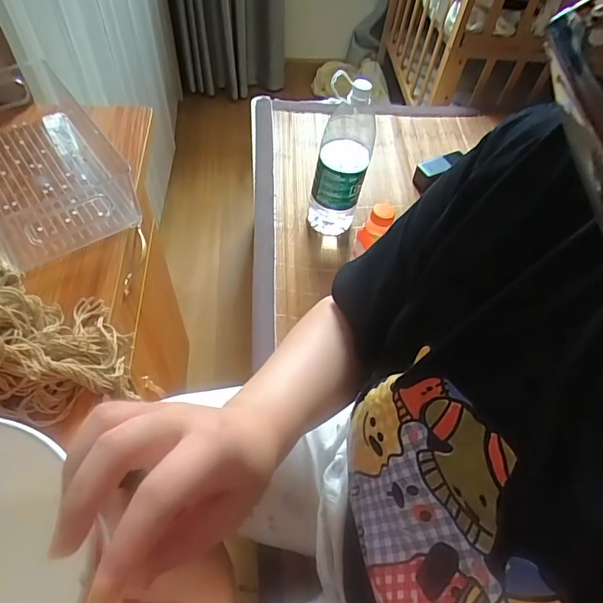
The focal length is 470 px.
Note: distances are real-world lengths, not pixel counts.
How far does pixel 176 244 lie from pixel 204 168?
1.128 feet

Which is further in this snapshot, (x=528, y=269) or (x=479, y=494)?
(x=479, y=494)

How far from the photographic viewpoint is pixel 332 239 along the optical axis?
0.996 meters

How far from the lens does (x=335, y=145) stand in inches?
35.89

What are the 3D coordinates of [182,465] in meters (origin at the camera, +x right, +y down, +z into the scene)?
(-0.055, 0.077, 0.218)

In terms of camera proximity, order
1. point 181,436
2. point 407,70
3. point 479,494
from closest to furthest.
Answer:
point 181,436 < point 479,494 < point 407,70

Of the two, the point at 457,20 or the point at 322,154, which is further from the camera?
the point at 457,20

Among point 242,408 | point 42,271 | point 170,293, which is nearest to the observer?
point 242,408

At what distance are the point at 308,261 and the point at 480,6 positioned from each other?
0.717m

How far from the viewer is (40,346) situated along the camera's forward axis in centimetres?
41.0

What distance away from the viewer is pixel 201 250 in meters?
1.822

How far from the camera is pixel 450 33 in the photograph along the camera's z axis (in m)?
1.151

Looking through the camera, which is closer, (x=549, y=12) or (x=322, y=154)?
(x=322, y=154)

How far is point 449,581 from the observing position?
0.283 m

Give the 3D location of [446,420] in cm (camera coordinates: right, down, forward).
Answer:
(8.9, 7.3, 28.9)

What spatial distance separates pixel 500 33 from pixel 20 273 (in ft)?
3.909

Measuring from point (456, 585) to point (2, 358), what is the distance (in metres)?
0.374

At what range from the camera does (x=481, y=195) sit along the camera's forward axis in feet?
0.907

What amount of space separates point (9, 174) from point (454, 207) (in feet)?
1.754

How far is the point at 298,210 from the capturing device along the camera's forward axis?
1040mm

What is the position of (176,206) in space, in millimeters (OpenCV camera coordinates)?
(-444, -337, 1662)

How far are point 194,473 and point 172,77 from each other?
1.859 meters

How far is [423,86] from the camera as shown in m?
1.366
